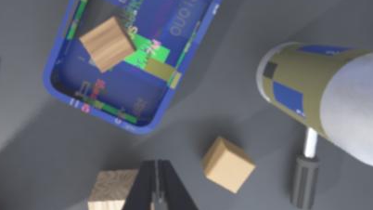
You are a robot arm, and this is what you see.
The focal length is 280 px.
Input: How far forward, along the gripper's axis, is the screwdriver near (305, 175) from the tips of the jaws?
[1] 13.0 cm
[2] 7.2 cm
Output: 1
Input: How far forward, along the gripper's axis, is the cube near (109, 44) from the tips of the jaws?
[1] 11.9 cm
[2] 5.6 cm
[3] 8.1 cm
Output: 1
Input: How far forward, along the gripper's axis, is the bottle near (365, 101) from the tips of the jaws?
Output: 1.5 cm
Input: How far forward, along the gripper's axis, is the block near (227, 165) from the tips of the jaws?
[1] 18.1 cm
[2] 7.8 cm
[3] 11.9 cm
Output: 3
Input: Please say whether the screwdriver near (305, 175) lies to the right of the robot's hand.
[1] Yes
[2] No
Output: 1
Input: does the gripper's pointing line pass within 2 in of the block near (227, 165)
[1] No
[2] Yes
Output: 1
